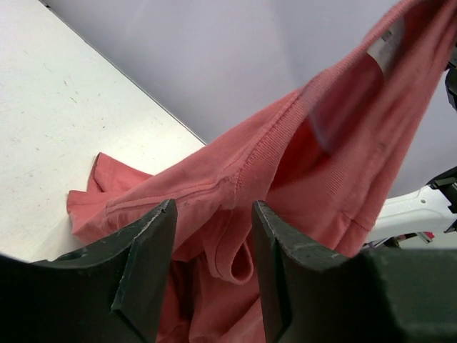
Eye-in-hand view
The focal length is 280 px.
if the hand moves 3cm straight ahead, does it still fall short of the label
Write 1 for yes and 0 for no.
1

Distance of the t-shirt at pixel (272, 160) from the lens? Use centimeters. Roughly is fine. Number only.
14

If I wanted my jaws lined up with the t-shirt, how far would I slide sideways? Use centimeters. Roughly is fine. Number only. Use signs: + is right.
3

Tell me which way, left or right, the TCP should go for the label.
right

